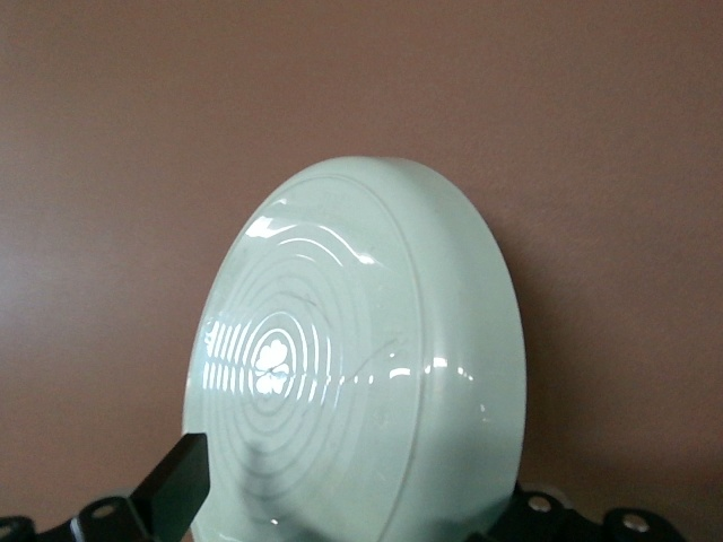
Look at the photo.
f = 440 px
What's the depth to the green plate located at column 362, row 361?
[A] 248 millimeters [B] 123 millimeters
B
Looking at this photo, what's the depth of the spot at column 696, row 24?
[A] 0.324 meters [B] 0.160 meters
B
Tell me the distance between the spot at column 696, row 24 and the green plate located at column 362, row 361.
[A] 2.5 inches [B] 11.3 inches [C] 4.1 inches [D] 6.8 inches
D
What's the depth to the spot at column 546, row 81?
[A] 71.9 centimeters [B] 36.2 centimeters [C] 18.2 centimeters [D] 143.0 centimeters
C
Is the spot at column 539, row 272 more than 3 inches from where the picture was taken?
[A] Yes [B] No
A
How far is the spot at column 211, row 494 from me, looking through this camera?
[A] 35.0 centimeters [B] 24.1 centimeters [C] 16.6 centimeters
C
